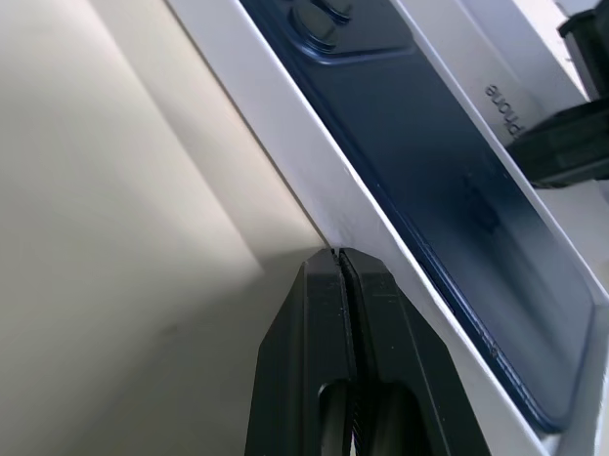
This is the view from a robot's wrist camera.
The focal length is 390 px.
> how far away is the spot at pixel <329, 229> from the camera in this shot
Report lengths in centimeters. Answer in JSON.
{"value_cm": 10.0}
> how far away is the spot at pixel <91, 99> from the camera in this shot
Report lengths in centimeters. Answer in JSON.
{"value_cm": 9.4}
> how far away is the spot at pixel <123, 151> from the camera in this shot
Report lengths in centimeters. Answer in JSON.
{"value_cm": 9.3}
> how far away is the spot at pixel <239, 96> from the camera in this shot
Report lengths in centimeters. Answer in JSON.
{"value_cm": 10.7}
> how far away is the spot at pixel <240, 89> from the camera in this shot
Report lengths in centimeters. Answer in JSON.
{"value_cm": 10.6}
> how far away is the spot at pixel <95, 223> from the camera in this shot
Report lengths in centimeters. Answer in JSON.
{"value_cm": 8.1}
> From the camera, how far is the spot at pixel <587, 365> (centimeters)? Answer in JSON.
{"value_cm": 11.9}
